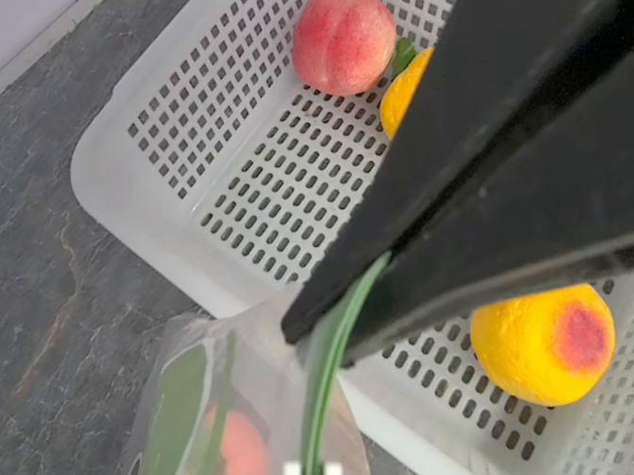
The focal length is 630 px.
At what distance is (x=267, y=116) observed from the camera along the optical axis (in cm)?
47.1

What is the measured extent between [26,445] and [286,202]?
225 millimetres

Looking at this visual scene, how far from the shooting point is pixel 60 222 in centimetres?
46.6

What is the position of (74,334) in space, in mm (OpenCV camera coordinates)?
(-167, 60, 438)

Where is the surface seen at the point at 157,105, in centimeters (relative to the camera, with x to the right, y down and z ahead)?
(-10.1, -8.0, 39.2)

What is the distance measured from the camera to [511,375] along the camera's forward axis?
1.164ft

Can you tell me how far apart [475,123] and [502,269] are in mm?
19

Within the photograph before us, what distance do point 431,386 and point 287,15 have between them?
0.844 feet

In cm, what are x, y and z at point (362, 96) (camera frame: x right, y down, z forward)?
(3.4, -10.2, 47.2)

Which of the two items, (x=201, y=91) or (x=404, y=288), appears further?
(x=201, y=91)

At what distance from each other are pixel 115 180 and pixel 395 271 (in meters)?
0.312

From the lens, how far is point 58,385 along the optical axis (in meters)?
0.427

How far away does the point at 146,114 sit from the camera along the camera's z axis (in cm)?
38.8

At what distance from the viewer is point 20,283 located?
45.2 cm

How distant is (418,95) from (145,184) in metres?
0.343

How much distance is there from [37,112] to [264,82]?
0.193 m

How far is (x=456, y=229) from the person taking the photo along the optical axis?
91 millimetres

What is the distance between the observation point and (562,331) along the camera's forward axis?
341 millimetres

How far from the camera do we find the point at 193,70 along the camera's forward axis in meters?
0.403
